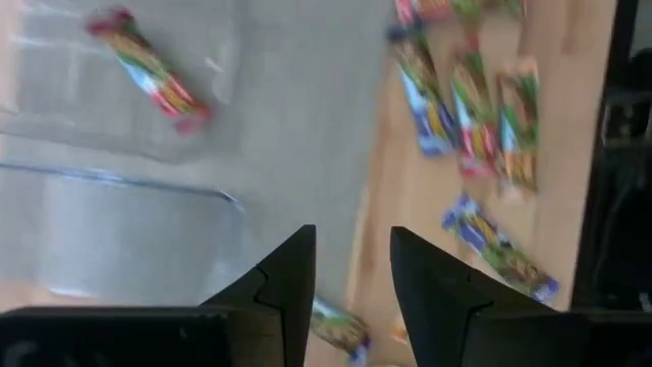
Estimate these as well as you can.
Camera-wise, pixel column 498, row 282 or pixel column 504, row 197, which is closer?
pixel column 498, row 282
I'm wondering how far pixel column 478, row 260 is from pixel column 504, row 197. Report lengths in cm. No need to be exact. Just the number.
7
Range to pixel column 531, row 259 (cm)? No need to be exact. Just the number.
34
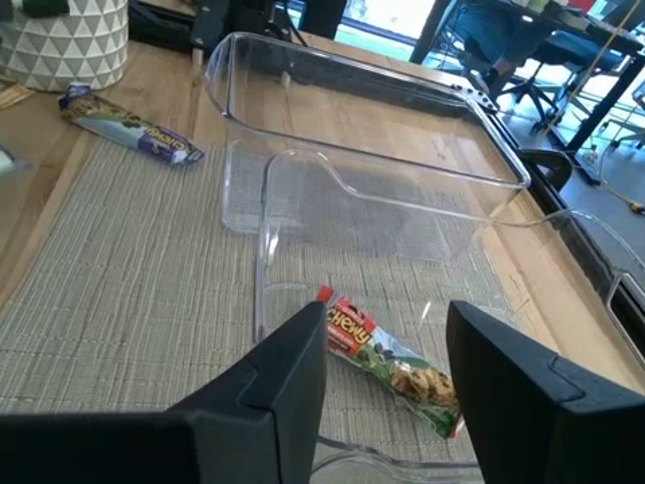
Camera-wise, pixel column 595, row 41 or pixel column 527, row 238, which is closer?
pixel column 527, row 238
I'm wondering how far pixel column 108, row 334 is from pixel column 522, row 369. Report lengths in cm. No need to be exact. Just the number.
25
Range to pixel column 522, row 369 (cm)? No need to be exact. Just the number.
7
